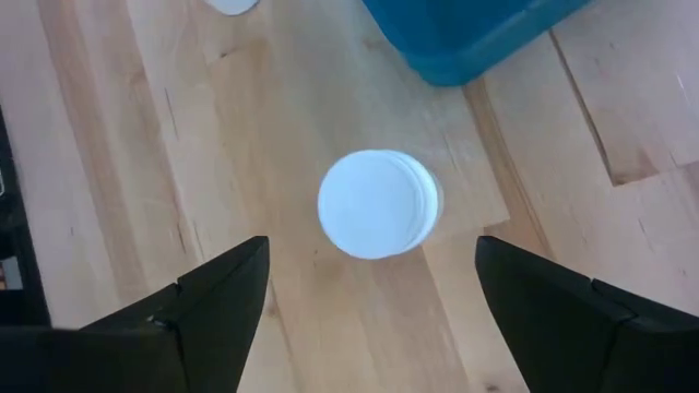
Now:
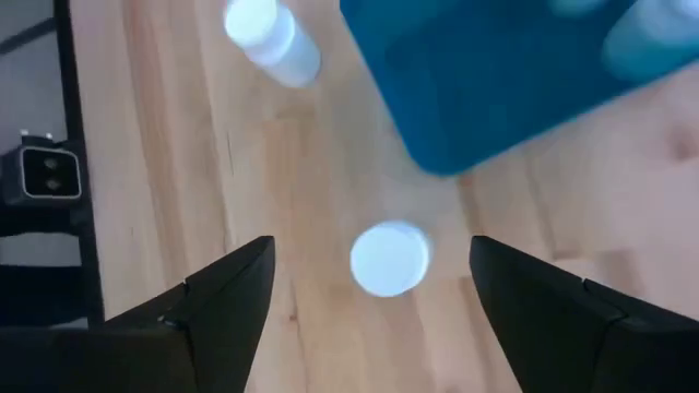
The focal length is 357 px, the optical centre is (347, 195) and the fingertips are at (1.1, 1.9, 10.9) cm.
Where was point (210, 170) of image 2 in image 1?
[151, 140]
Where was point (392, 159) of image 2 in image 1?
[377, 80]
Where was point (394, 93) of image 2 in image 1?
out of view
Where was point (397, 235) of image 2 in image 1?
[382, 165]
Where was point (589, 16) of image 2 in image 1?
out of view
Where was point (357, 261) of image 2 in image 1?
[326, 211]
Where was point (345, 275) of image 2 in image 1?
[326, 242]
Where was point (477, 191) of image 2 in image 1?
[494, 103]
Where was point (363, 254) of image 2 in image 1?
[331, 199]
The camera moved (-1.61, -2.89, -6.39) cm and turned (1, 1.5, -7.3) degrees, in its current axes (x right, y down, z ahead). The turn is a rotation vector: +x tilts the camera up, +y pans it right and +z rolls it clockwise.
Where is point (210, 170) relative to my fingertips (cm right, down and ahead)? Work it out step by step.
Match in image 1: (151, 140)
Lens distortion: small
With the camera's turn undone = (151, 140) rotated by (-1, -1.5, 7.3) degrees = (148, 120)
Parallax in x = 148 - 210 = -62 px
Pixels from centre = 148 - 347 = -199 px
Depth = (focal length × move right - pixels from centre × move ahead) / parallax = (357 × (-1.61) - (-199) × (-6.39)) / (-62) = (-574.77 - 1271.61) / (-62) = -1846.38 / (-62) = 29.8 cm
Right of the camera = (x - centre x) × depth / focal length = (210 - 347) × 29.8 / 357 = -11.4 cm
Down from the camera = (y - centre y) × depth / focal length = (170 - 195) × 29.8 / 357 = -2.1 cm
From the fingertips = (right, down, depth) - fingertips = (-11.4, -2.1, 29.8) - (1.1, 1.9, 10.9) = (-12.5, -4.0, 18.9) cm
Is that point where the fingertips would close? no
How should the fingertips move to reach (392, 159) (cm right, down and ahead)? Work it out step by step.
Match in image 1: (377, 80)
Lens distortion: small
With the camera's turn undone = (377, 80) rotated by (-1, -1.5, 7.3) degrees = (381, 91)
Parallax in y = 91 - 159 = -68 px
Pixels from centre = 91 - 195 = -104 px
Depth = (focal length × move down - pixels from centre × move ahead) / parallax = (357 × (-2.89) - (-104) × (-6.39)) / (-68) = (-1031.73 - 664.56) / (-68) = -1696.29 / (-68) = 24.9 cm
Right of the camera = (x - centre x) × depth / focal length = (392 - 347) × 24.9 / 357 = 3.1 cm
Down from the camera = (y - centre y) × depth / focal length = (159 - 195) × 24.9 / 357 = -2.5 cm
From the fingertips = (right, down, depth) - fingertips = (3.1, -2.5, 24.9) - (1.1, 1.9, 10.9) = (2.0, -4.4, 14.0) cm
Is that point where the fingertips would close? no
